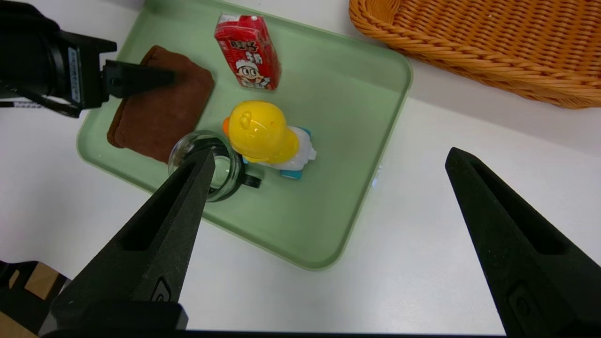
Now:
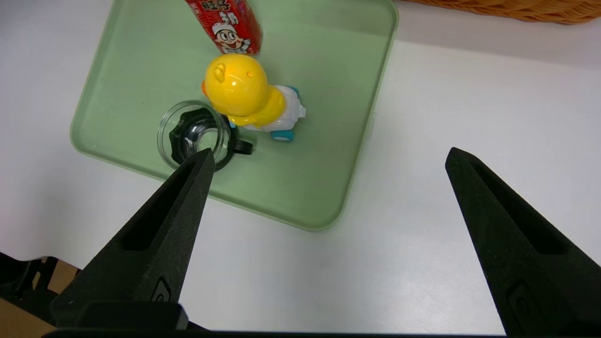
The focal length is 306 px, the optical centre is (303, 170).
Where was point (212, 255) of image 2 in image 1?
[207, 281]
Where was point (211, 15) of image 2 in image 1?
[238, 52]
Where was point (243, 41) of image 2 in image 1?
[263, 78]
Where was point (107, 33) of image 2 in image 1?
[127, 46]
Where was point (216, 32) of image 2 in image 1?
[238, 67]
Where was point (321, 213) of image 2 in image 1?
[319, 254]
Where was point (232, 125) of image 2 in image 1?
[245, 160]
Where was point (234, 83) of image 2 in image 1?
[256, 129]
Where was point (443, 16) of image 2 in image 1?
[454, 81]
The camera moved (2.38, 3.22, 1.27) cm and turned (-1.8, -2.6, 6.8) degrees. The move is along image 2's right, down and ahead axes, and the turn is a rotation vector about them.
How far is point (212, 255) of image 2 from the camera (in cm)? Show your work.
Match in image 1: (207, 281)
Lens distortion: small
Corrected for the turn = (207, 281) rotated by (1.8, 2.6, -6.8) degrees = (236, 278)
Shift in x = 236 - 212 = 24 px
Pixels from centre = 236 - 303 = -67 px
Depth = (focal length × move right - pixels from centre × move ahead) / shift = (306 × 2.38 - (-67) × 1.27) / 24 = (728.28 - (-85.09)) / 24 = 813.37 / 24 = 33.9 cm
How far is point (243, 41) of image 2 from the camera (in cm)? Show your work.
Match in image 1: (263, 78)
Lens distortion: small
Corrected for the turn = (263, 78) rotated by (1.8, 2.6, -6.8) degrees = (265, 73)
Shift in y = 73 - 41 = 32 px
Pixels from centre = 73 - 170 = -97 px
Depth = (focal length × move down - pixels from centre × move ahead) / shift = (306 × 3.22 - (-97) × 1.27) / 32 = (985.32 - (-123.19)) / 32 = 1108.51 / 32 = 34.6 cm
